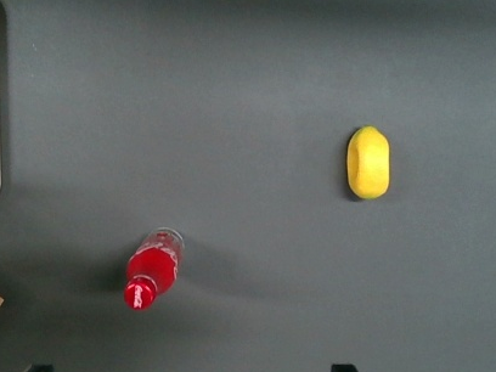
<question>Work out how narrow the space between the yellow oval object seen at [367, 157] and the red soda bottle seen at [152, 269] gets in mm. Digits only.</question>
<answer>211</answer>
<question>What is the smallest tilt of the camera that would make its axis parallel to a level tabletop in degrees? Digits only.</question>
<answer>83</answer>
